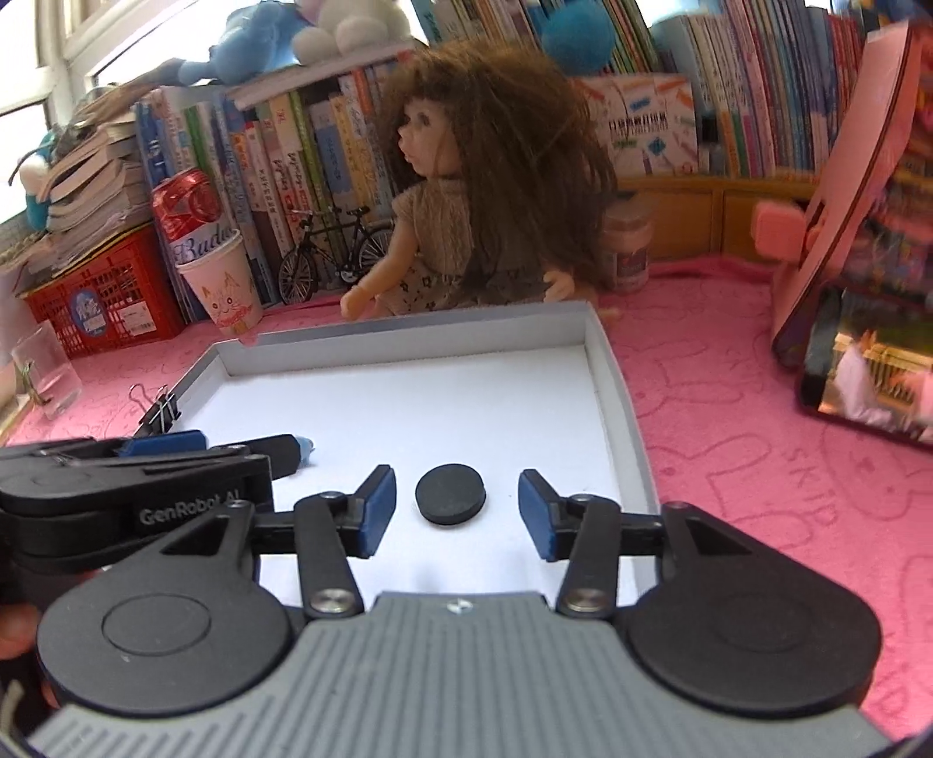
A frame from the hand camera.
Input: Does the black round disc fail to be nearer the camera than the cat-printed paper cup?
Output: no
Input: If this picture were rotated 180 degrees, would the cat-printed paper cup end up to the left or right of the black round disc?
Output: right
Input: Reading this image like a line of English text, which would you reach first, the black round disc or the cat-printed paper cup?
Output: the cat-printed paper cup
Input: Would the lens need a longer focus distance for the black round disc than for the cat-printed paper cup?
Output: no
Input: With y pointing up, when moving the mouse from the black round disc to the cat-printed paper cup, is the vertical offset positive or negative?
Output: positive
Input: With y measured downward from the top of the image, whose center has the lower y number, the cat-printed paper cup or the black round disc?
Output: the cat-printed paper cup
